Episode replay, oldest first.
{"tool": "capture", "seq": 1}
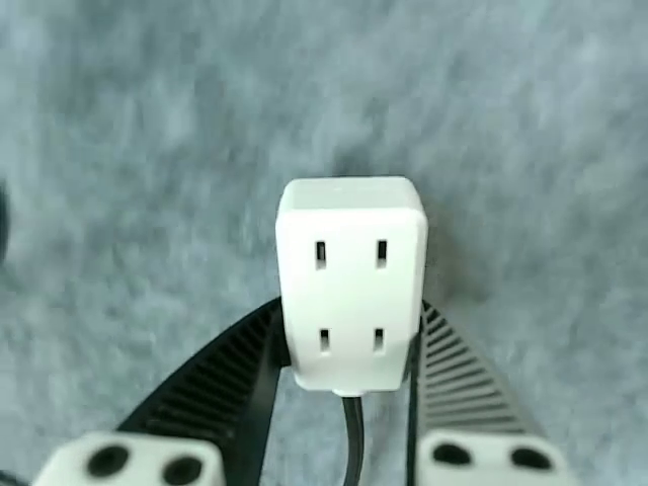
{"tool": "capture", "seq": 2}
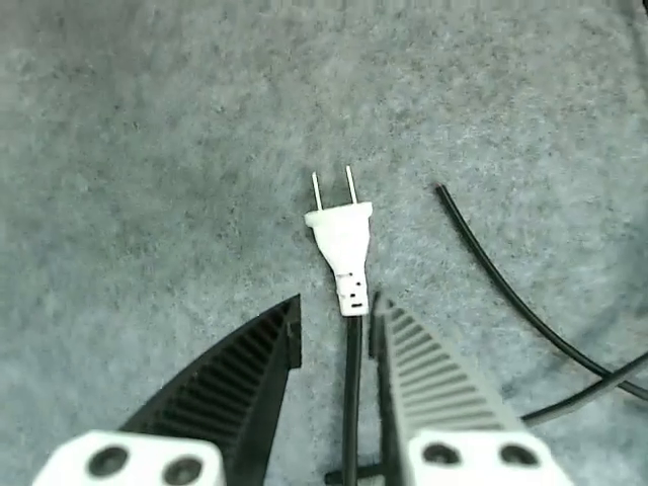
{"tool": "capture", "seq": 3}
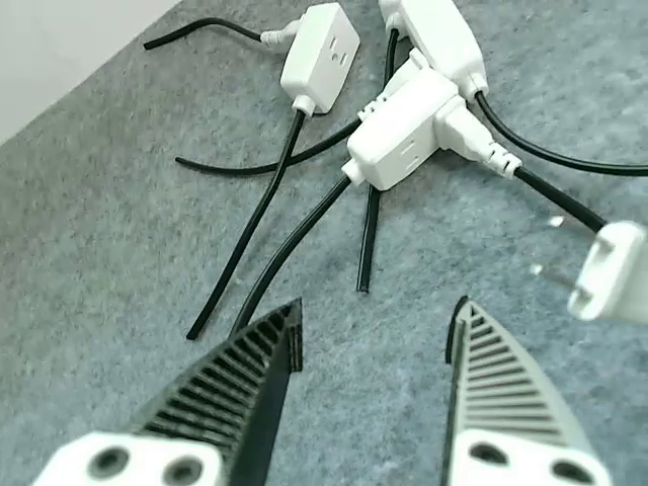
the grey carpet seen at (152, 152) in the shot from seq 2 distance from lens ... 17.0 cm
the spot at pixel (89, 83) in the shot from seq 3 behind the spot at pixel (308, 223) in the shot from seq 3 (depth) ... 16.1 cm
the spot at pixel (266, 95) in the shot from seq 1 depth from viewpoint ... 10.3 cm
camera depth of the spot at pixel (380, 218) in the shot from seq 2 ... 16.3 cm
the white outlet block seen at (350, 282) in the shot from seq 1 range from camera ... 10.0 cm
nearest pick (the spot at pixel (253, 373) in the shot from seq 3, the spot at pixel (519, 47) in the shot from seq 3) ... The spot at pixel (253, 373) in the shot from seq 3
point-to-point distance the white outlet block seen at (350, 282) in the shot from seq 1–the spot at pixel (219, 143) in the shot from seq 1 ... 4.5 cm
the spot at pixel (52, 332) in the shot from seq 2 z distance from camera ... 16.7 cm
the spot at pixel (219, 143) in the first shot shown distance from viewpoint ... 10.8 cm
